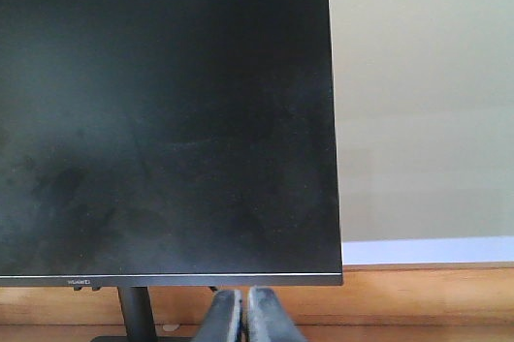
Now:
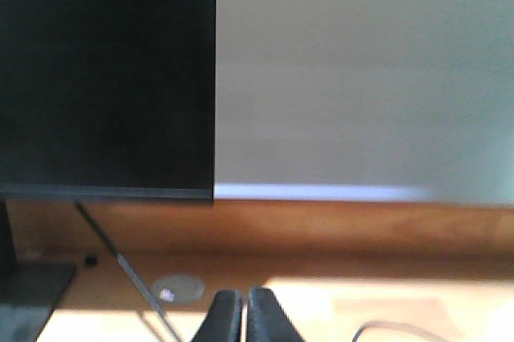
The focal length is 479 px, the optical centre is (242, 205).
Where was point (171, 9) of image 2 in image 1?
[289, 102]
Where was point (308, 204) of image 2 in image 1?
[445, 272]
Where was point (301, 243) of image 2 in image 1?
[440, 314]
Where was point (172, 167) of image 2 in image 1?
[298, 247]
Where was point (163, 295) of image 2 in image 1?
out of view
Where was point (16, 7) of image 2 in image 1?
[154, 117]
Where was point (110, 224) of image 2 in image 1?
hidden
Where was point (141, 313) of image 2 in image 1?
out of view
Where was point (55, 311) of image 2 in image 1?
out of view
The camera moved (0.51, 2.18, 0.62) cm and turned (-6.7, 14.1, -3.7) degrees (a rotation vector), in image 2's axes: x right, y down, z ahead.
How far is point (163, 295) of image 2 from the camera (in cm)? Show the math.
Same point in image 1: out of view, so can't triangulate
Depth ~ 58.5 cm
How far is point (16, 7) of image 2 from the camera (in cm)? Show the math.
Same point in image 1: (154, 117)
Lens distortion: small
Without the rotation = (154, 117) rotated by (6.7, -14.1, 3.7) degrees = (27, 37)
Disparity in y = 37 - 7 = 30 px
Pixels from centre = 37 - 205 = -168 px
Depth = (focal length * move down - pixels from centre * move ahead) / disparity = (479 * 2.18 - (-168) * 0.62) / 30 = (1044.22 - (-104.16)) / 30 = 1148.38 / 30 = 38.3 cm
